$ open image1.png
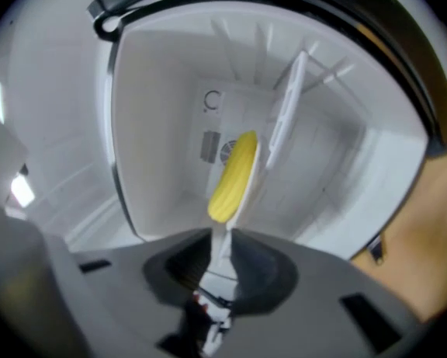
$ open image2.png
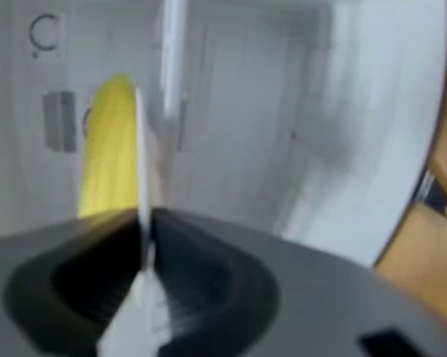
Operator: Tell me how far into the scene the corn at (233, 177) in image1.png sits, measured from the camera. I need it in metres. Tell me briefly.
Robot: The depth is 0.159 m.
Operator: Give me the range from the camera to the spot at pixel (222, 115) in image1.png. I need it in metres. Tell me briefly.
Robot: Approximately 0.268 m.
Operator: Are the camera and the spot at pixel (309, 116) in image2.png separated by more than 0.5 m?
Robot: nope
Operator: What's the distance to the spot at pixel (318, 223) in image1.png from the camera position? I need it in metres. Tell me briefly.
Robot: The camera is 0.235 m from the spot at pixel (318, 223) in image1.png.
